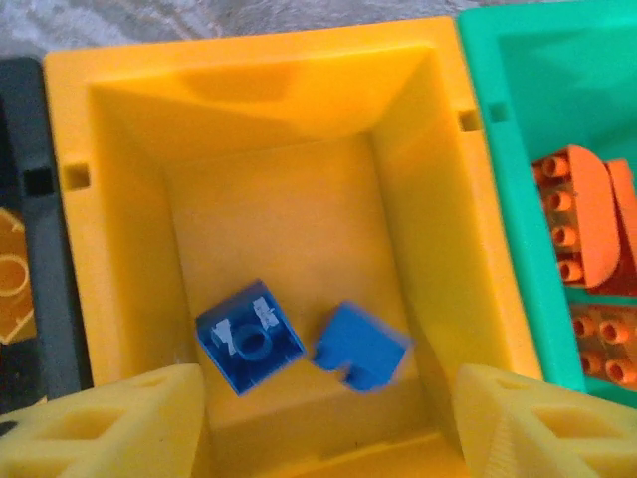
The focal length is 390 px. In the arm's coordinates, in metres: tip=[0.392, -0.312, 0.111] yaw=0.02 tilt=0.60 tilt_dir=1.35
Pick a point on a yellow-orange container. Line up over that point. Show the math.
Yellow-orange container: at (128, 249)
Where the gripper would land: (305, 352)
Gap right in the picture ≈ -0.053 m
Gap up in the picture ≈ 0.034 m
Picture right, in the arm's axes = (cos(yaw), sin(yaw)) = (cos(0.02), sin(0.02)) = (1.000, 0.020)
Picture up, in the arm's axes = (-sin(yaw), cos(yaw)) = (-0.020, 1.000)
Move = gap right * picture right + gap up * picture up = -0.053 * (1.000, 0.020) + 0.034 * (-0.020, 1.000) = (-0.054, 0.033) m
Target = tip + move = (0.392, -0.312) + (-0.054, 0.033) = (0.338, -0.279) m
Distance to move = sqrt((-0.054)^2 + 0.033^2) = 0.063 m
Lined up to begin with (within 0.02 m)? 0.063 >= 0.02, so no
